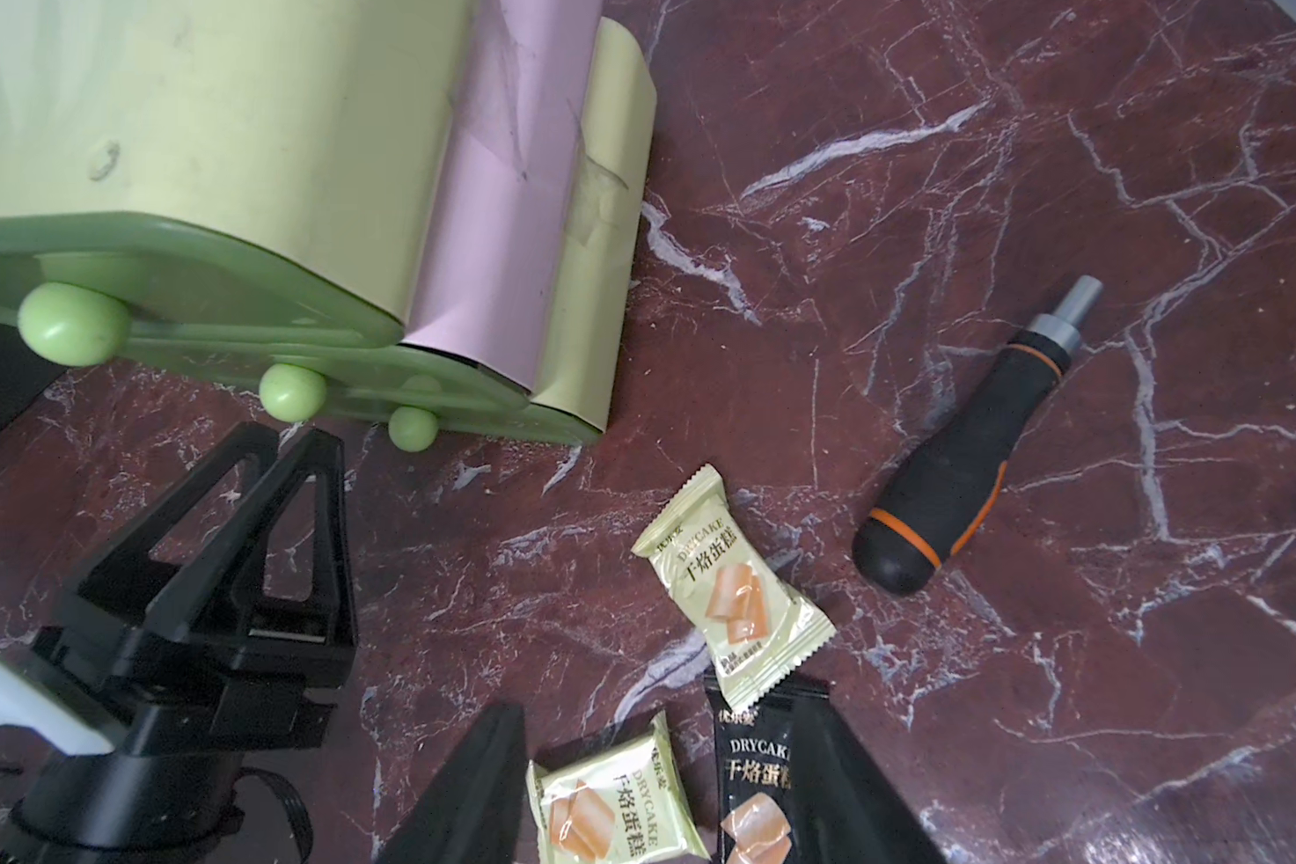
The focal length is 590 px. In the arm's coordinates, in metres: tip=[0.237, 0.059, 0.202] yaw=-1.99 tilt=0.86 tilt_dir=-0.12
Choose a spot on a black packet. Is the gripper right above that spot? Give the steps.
Black packet: at (757, 807)
Where the gripper would land: (788, 664)
Gap right in the image: about -0.016 m
Gap up in the image: about -0.052 m
Image right, in the arm's axes = (cos(yaw), sin(yaw)) = (cos(-1.99), sin(-1.99)) = (-0.407, -0.913)
Image up, in the arm's axes = (-sin(yaw), cos(yaw)) = (0.913, -0.407)
Move = gap right * image right + gap up * image up = -0.016 * (-0.407, -0.913) + (-0.052) * (0.913, -0.407) = (-0.041, 0.036) m
Goal = tip + move = (0.237, 0.059) + (-0.041, 0.036) = (0.196, 0.095) m
Length of the move = sqrt((-0.041)^2 + 0.036^2) = 0.055 m
Lined up (within 0.02 m)? 0.055 >= 0.02, so no
